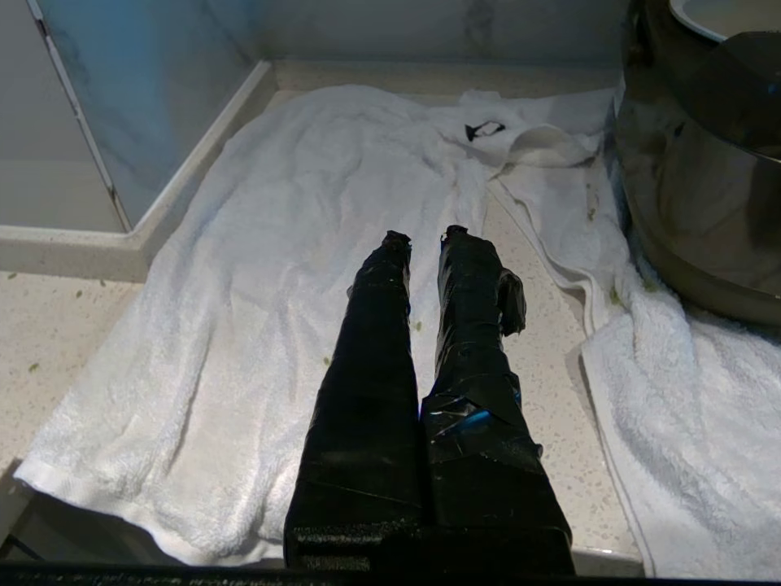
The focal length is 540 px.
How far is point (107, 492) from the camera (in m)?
0.35
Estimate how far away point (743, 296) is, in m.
0.35
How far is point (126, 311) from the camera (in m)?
0.45
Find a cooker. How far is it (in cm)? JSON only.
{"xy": [743, 163], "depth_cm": 31.0}
